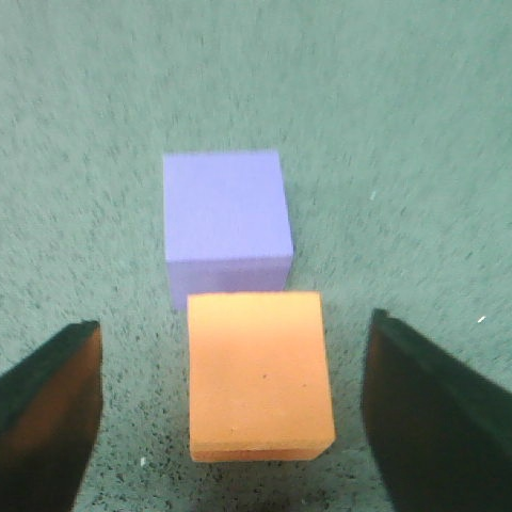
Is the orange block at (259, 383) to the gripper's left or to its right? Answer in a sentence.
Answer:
For alignment with the orange block at (259, 383), the direction of travel is right.
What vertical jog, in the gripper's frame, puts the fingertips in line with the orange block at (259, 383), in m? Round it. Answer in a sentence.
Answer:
The up/down offset of the orange block at (259, 383) from the tool axis, in the tool frame, is 0.06 m down.
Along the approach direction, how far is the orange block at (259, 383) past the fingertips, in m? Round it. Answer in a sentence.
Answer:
Depth-wise, along the approach, the orange block at (259, 383) lies in front of the fingers by 0.08 m.
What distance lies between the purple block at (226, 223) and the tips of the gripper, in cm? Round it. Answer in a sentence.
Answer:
From the fingertips, the distance to the purple block at (226, 223) comes to 14 cm.
